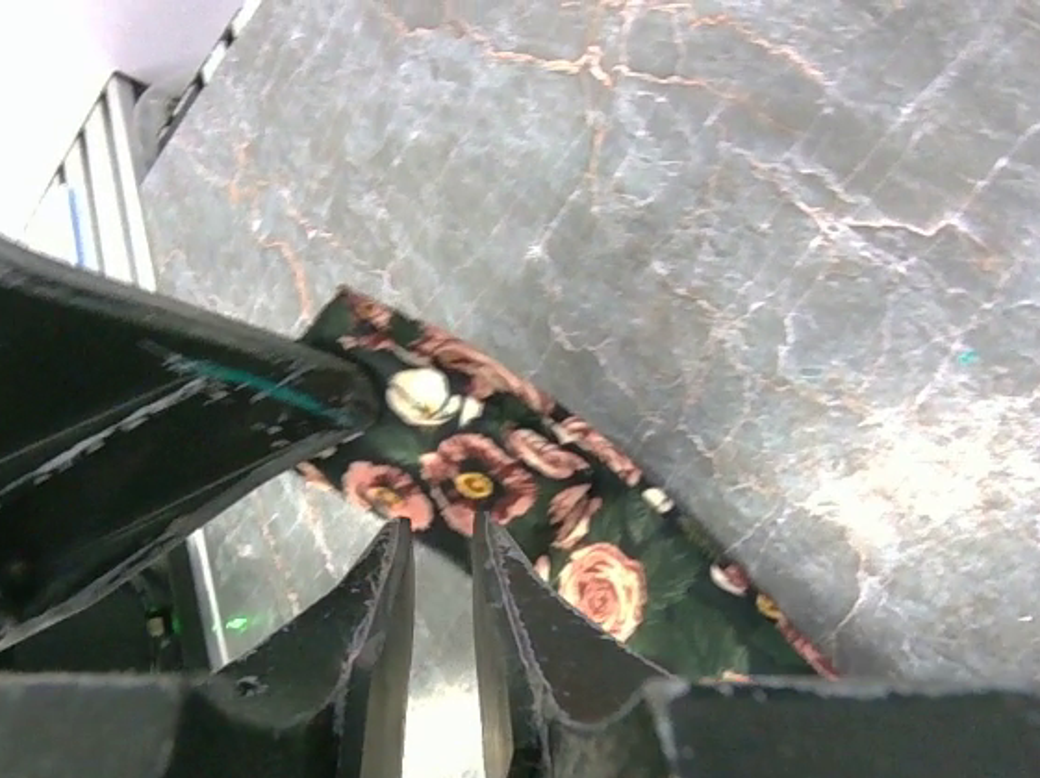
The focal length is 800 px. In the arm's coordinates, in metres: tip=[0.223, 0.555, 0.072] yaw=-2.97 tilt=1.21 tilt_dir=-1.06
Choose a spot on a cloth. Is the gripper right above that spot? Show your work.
Cloth: pixel (479, 445)
Going straight down, the gripper lands at: (568, 548)
Offset right in the image ≈ -0.006 m
Offset up in the image ≈ 0.020 m
Image right, in the arm's axes = (cos(yaw), sin(yaw)) = (cos(-2.97), sin(-2.97)) = (-0.985, -0.171)
Image up, in the arm's axes = (-sin(yaw), cos(yaw)) = (0.171, -0.985)
Move = offset right * image right + offset up * image up = -0.006 * (-0.985, -0.171) + 0.020 * (0.171, -0.985) = (0.009, -0.019) m
Target = tip + move = (0.223, 0.555) + (0.009, -0.019) = (0.232, 0.536) m
Distance to move = sqrt(0.009^2 + (-0.019)^2) = 0.021 m
Lined up (within 0.02 m)? 0.021 >= 0.02, so no
